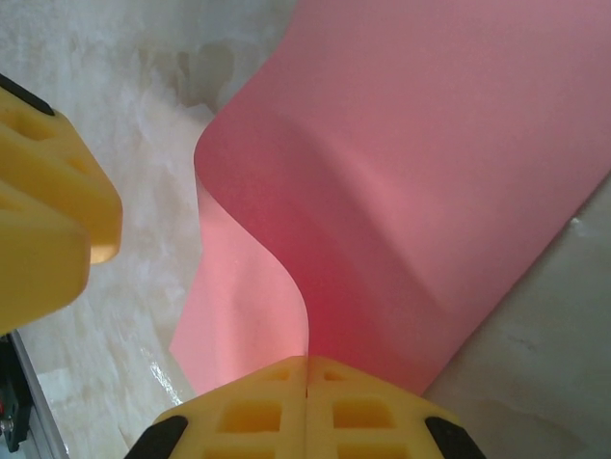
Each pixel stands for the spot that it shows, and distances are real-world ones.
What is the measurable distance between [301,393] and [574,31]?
8.6 cm

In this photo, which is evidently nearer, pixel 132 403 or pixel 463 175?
pixel 463 175

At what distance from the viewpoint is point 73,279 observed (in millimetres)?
69

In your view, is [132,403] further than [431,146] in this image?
Yes

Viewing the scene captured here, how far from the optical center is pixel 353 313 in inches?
4.19

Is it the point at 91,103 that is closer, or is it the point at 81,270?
the point at 81,270

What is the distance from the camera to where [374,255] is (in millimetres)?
101

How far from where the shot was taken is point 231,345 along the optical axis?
141 millimetres

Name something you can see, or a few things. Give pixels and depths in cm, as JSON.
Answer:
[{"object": "S-shaped bend", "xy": [404, 191], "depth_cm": 9.5}]

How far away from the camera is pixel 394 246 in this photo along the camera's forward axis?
97mm

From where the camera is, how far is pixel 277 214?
0.412 ft

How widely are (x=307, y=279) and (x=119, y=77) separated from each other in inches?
6.05

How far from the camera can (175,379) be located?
0.551ft

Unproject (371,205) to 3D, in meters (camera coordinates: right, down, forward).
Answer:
(0.018, -0.006, 0.102)

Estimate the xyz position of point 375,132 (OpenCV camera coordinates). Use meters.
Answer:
(0.018, -0.026, 0.100)

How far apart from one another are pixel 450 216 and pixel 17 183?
0.090 meters

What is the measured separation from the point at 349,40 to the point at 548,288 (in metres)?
0.079

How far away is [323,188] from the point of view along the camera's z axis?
0.112m
